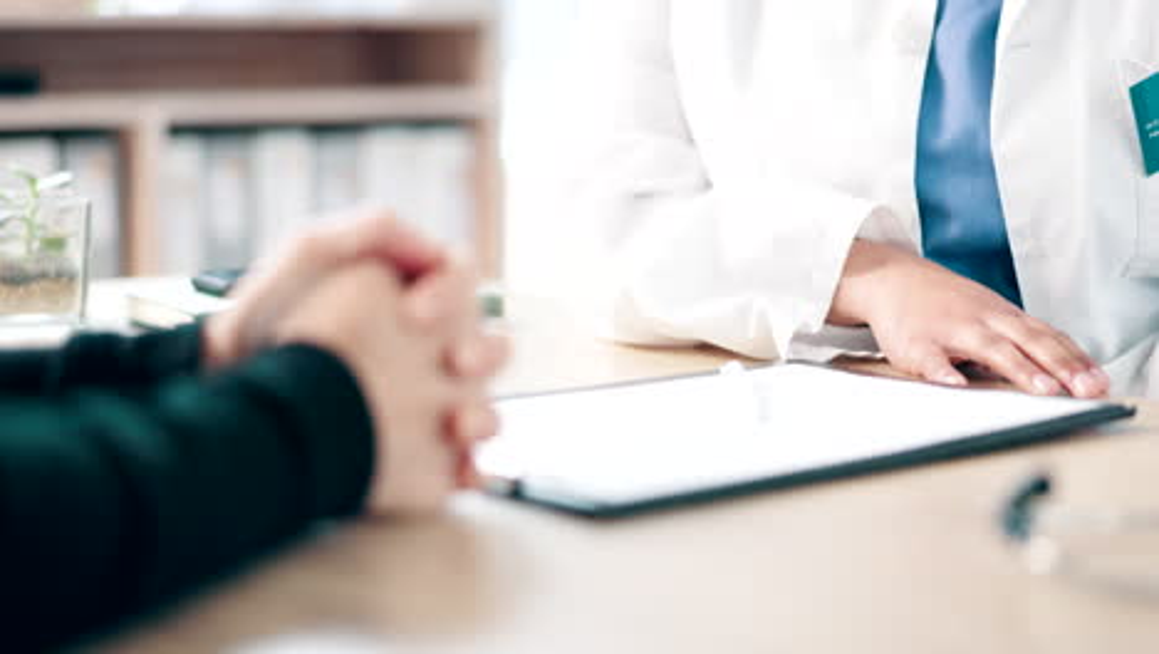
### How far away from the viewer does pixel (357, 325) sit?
Approximately 902 mm

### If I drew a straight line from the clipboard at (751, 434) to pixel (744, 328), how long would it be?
Approximately 301 mm

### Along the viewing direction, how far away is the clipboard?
Approximately 1042 mm

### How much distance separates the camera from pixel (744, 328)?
Approximately 1338 mm

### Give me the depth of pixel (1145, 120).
Approximately 1378 mm

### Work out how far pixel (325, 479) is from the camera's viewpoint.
Approximately 868 mm

